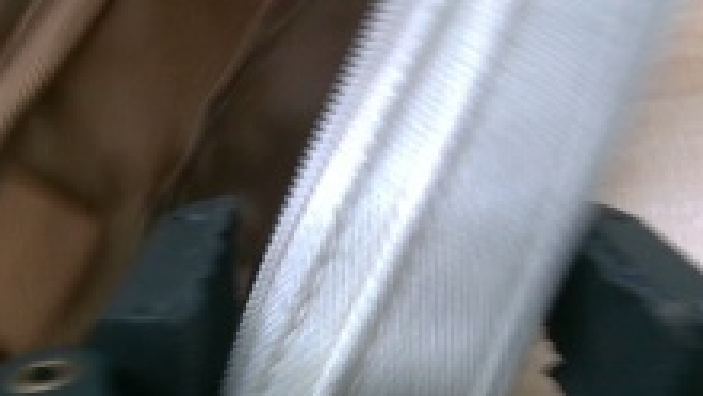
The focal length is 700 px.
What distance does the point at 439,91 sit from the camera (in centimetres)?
7.8

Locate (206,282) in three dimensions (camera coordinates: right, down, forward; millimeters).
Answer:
(-17, 10, 78)

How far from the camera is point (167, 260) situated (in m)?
0.083

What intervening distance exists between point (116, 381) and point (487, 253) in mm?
43

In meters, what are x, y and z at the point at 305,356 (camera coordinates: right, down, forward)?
(-0.005, 0.017, 0.076)

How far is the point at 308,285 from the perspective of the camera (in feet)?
0.251

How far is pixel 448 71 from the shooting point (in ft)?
0.256

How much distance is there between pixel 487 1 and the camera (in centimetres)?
7.9

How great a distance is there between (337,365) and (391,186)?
0.80 inches

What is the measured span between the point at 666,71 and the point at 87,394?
0.539 ft

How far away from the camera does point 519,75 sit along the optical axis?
79 millimetres

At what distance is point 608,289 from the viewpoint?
79 mm

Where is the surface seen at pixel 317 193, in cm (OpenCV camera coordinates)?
(-0.4, -0.1, 7.8)

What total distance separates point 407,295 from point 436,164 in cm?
1.5

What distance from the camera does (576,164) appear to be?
0.084 m

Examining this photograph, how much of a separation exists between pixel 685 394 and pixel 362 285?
0.113 feet

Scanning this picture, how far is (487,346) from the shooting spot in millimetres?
81

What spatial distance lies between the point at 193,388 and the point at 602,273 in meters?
0.047
